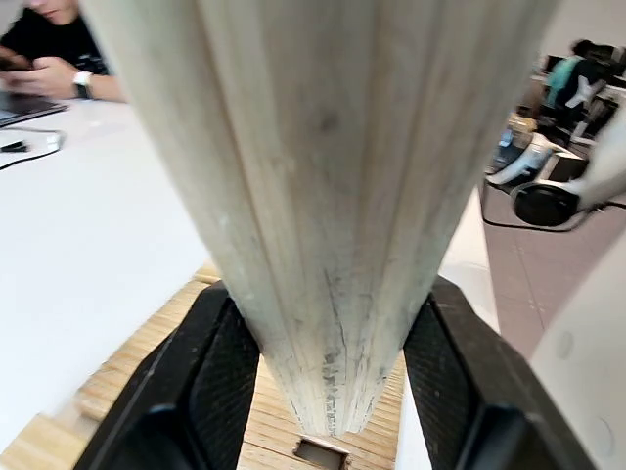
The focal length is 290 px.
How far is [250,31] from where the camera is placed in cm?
3.3

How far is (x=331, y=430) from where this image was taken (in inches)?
4.69

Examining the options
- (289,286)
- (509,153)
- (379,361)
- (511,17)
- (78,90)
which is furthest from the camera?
(78,90)

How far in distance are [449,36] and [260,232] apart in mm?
37

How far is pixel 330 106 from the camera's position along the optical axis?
0.125ft

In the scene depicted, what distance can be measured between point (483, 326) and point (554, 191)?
32.9cm

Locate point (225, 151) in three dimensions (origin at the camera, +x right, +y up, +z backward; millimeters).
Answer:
(-14, 15, -43)

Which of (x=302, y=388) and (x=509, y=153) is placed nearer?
(x=302, y=388)

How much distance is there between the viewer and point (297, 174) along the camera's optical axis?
1.75 inches

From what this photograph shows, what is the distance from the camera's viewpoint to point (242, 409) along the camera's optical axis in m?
0.073

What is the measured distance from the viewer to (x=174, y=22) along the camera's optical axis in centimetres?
3.3

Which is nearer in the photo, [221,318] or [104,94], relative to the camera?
[221,318]

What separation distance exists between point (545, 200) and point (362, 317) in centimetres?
35.2

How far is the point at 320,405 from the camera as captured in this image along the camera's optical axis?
0.338 feet

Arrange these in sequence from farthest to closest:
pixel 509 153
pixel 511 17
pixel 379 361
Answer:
pixel 509 153, pixel 379 361, pixel 511 17

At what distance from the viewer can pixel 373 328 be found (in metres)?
0.070

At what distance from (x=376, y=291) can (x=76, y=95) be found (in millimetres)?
1022

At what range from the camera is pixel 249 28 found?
0.033 meters

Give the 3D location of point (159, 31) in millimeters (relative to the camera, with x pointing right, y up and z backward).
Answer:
(-19, 25, -34)

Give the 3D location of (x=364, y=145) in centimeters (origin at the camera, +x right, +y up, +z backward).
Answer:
(0.6, 1.5, -4.1)

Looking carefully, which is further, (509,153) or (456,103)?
(509,153)
